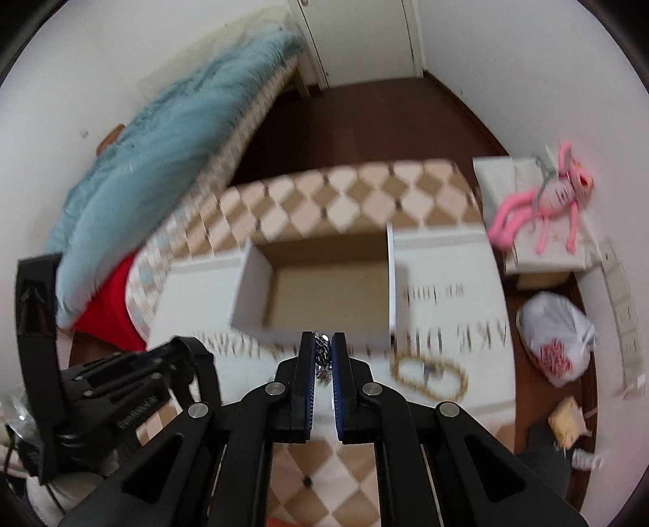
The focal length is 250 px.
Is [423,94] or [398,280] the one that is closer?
[398,280]

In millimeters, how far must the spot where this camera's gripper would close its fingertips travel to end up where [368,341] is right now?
146

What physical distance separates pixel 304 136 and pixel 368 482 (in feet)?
5.299

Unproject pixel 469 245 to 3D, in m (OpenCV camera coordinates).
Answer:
(0.206, -0.042, 0.306)

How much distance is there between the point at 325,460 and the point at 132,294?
1.527ft

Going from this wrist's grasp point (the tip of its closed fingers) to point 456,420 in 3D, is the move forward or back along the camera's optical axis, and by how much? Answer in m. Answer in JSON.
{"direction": "back", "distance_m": 0.071}

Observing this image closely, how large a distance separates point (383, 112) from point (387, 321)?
1.552 m

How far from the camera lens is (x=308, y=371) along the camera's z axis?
94 mm

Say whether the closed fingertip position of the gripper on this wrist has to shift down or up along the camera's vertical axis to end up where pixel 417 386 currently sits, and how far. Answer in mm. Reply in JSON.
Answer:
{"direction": "down", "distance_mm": 87}

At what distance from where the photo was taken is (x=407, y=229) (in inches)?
13.60

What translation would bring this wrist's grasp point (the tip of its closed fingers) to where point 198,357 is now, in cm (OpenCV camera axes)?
(-9.8, 2.7, 4.2)

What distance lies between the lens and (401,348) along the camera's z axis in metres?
0.271

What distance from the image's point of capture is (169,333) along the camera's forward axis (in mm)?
372

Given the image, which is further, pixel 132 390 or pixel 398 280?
pixel 398 280

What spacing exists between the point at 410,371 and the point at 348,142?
129.5cm

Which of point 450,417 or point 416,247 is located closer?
point 450,417

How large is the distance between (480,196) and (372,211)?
579mm

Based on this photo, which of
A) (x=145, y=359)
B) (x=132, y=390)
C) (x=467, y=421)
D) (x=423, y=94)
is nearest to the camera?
(x=467, y=421)

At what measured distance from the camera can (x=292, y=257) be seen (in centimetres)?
34.7

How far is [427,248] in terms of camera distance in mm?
322

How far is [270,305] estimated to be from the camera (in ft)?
1.125

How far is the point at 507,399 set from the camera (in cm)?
20.2

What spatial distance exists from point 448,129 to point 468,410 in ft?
4.772

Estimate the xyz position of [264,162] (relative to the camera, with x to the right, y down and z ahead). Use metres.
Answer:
(-0.344, -0.673, 1.350)

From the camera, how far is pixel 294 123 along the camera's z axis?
152.7cm

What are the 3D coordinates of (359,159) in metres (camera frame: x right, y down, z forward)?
(0.184, -0.579, 1.143)

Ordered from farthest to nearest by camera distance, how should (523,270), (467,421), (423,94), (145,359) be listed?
(423,94)
(523,270)
(145,359)
(467,421)
